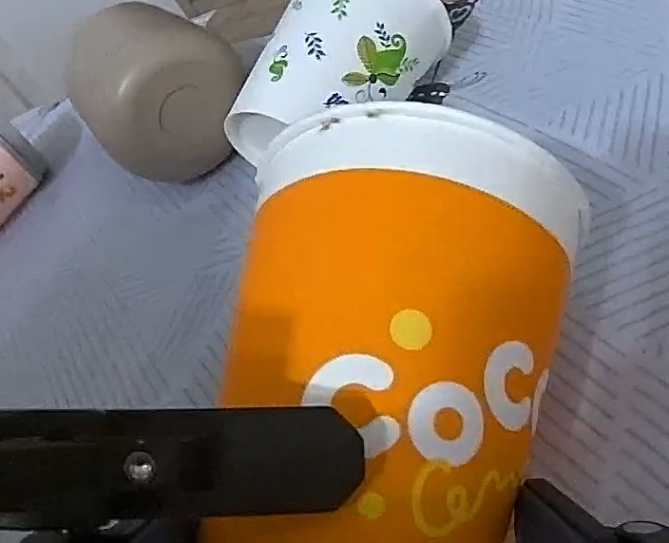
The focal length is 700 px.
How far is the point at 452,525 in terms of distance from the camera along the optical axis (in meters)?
0.117

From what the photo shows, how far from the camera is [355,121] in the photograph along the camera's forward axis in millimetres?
137

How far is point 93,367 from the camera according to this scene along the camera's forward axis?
0.937ft

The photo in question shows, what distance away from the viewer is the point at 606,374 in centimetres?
18.0

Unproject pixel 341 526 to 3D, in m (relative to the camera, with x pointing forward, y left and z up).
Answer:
(0.113, -0.001, -0.042)

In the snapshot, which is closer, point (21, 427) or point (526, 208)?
point (21, 427)

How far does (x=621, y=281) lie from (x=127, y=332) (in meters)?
0.195

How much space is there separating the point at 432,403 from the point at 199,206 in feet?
0.733

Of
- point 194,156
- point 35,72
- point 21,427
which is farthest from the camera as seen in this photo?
point 35,72

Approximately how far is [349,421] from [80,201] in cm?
31.4

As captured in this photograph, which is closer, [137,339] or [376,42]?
[376,42]

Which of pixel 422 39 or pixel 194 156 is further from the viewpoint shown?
pixel 194 156

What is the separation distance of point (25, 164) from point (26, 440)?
36.2 centimetres

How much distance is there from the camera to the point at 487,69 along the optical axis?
0.942 ft

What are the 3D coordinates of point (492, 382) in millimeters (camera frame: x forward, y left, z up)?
(124, -28, -20)

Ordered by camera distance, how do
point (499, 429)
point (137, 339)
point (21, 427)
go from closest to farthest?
point (21, 427) → point (499, 429) → point (137, 339)

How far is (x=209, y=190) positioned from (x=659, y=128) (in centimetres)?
19.9

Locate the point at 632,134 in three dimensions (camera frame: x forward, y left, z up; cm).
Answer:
(22.9, -10.3, 4.9)

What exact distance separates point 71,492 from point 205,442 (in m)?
0.024

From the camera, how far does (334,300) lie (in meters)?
0.126

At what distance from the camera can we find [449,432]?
0.119 metres

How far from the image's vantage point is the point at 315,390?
0.121m

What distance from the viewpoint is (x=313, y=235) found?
13.2 centimetres
